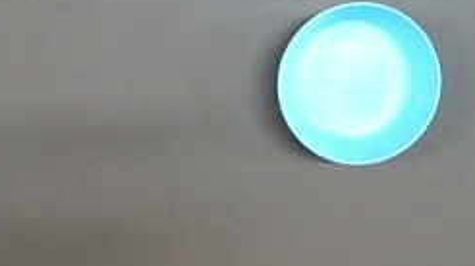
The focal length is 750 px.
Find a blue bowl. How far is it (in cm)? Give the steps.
Location: (360, 81)
Edges: (277, 83), (443, 83)
Size in pixels = 443 - 277 = 166 px
Actual size ~ 12.4 cm
Distance = focal length * actual size / size in pixels = 750 * 12.4 / 166 = 56.0 cm
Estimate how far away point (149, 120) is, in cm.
60.2
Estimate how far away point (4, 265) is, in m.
0.625
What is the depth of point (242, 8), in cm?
58.6
